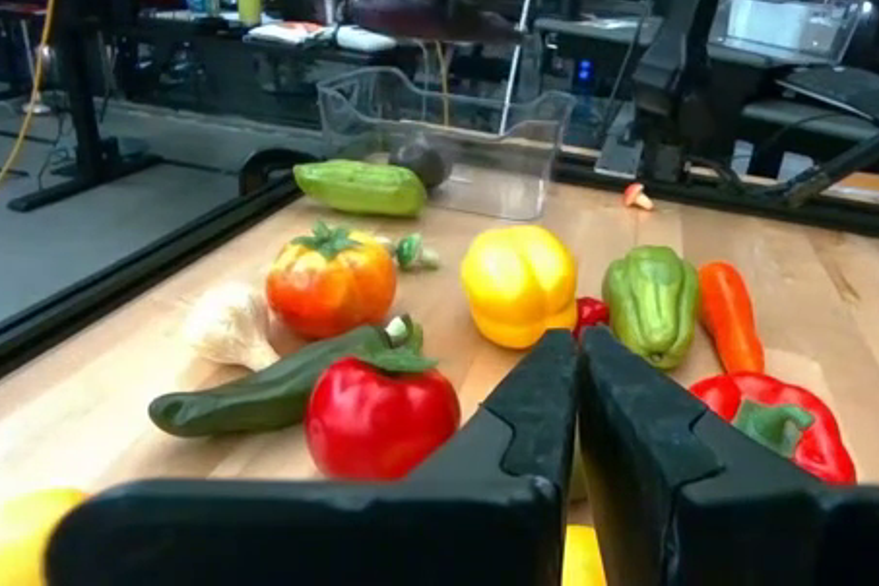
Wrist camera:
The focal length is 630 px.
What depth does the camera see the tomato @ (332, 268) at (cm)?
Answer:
around 39.1 centimetres
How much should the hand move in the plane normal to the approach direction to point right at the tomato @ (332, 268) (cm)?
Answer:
12.9 centimetres to the left, 9.3 centimetres down
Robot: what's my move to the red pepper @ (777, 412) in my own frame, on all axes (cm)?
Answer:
9.8 centimetres to the right, 10.3 centimetres down, 12.9 centimetres forward
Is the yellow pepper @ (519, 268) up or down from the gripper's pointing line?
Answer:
down
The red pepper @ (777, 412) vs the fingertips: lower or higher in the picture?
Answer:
lower
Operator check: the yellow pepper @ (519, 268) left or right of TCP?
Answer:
left
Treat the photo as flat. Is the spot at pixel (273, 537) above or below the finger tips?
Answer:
below
